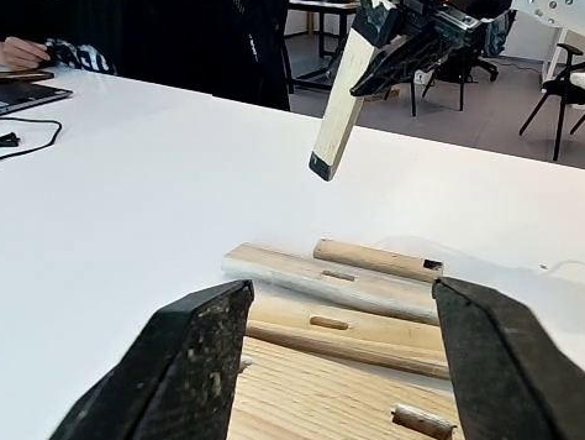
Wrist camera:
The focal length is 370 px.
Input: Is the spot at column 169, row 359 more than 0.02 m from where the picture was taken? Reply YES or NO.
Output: YES
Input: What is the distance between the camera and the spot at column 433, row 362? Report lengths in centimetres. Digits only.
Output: 24.4
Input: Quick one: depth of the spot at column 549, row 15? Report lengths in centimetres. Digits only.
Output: 29.2
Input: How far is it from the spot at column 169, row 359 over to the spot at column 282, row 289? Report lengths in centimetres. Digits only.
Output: 26.5
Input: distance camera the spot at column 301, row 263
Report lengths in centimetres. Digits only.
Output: 34.3
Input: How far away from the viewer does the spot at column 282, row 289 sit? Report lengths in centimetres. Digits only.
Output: 32.3
